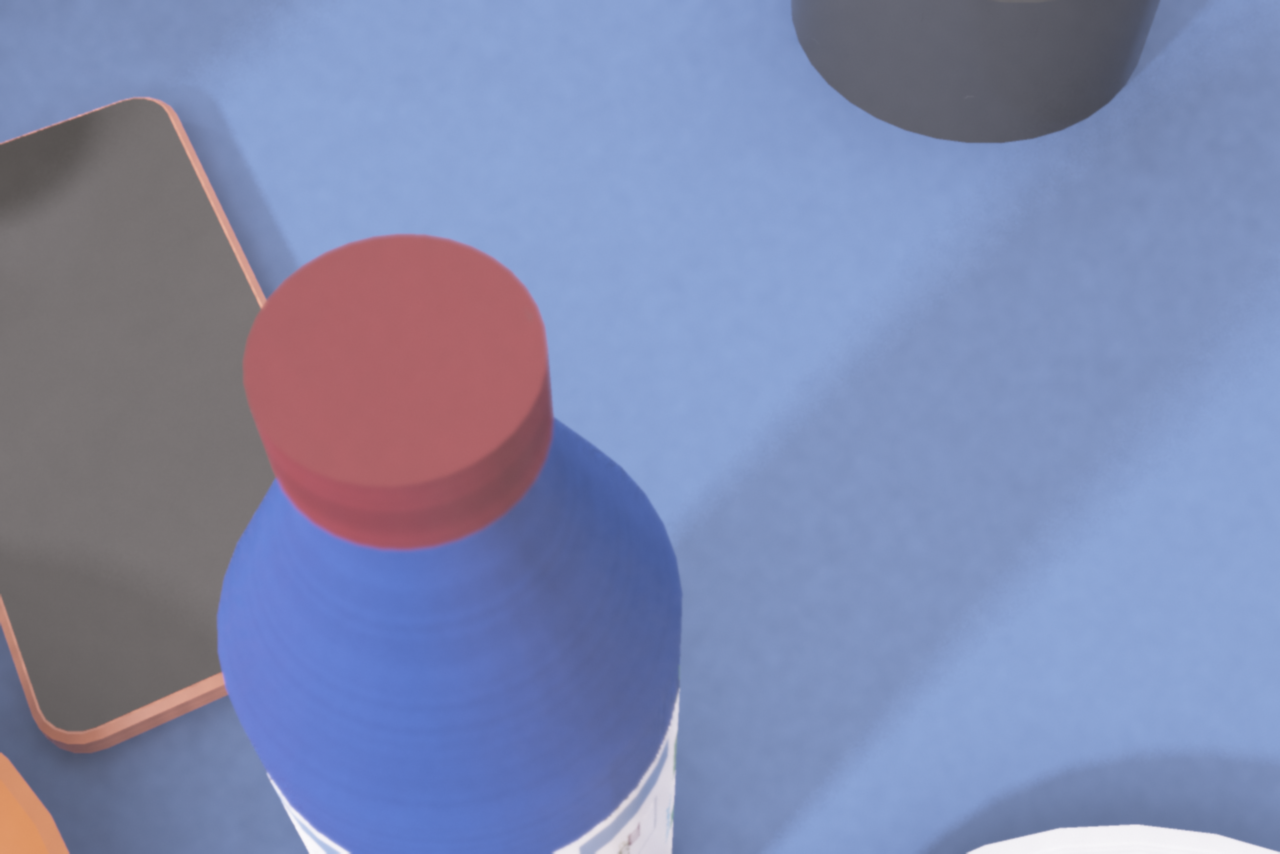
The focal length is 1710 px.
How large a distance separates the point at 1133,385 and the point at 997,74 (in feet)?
0.266

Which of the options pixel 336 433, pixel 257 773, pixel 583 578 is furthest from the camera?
pixel 257 773

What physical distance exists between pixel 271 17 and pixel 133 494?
149mm

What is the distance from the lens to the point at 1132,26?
409mm

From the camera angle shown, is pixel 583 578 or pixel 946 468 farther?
pixel 946 468

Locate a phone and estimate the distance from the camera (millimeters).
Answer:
(120, 421), 374 millimeters

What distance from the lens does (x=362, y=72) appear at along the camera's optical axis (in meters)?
0.439

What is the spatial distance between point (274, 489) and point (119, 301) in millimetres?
213

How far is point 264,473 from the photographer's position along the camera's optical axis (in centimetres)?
36.8

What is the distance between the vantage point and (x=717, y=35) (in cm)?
44.6

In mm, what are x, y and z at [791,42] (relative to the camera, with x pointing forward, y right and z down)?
(444, 39, -100)

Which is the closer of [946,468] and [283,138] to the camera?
[946,468]

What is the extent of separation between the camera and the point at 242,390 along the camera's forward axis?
37.9cm

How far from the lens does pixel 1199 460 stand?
1.242ft

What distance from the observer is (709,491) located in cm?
37.5

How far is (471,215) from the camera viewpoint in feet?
1.361

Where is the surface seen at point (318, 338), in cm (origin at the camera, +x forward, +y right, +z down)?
(16.9, -3.2, -0.9)

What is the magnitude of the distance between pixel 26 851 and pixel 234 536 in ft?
0.264
